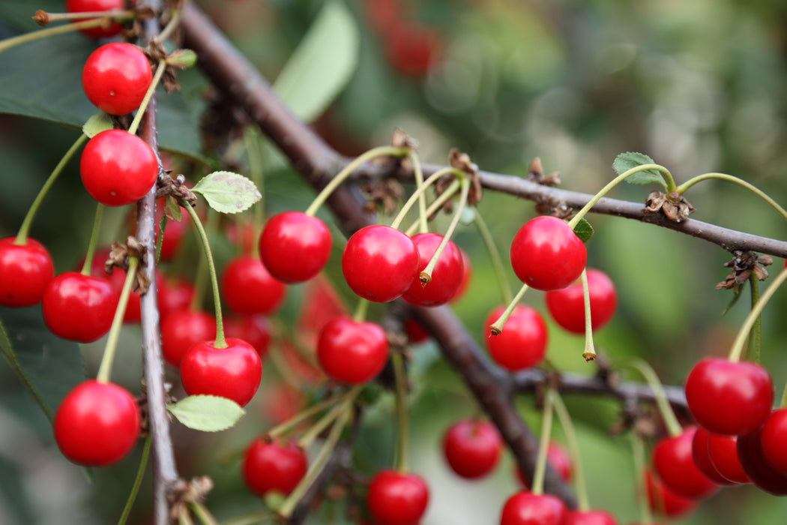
From the viewpoint of this shot, is the green leaf at <207, 412> under 9.6 cm away? Answer yes or no. No.
How far does the cherry stem at <211, 272> sit from point <555, 202>? Answer in cm. 8.2
depth check: the red cherry at <97, 424> beyond the cherry stem at <211, 272>? Answer yes or no. No.
Not the pixel distance, the real one: how far is the green leaf at <207, 412> from the red cherry at <97, 424>? Answer in cm. 2.5
Say whether point <18, 326> is located less than 50 cm from the camera that shot this. Answer yes or no. Yes.
What's the distance to the cherry at <728, 396> from the camera position? Answer in cm. 19.1
Is point <570, 298> nearer the camera than point <304, 226>, or is it the reverse? point <304, 226>
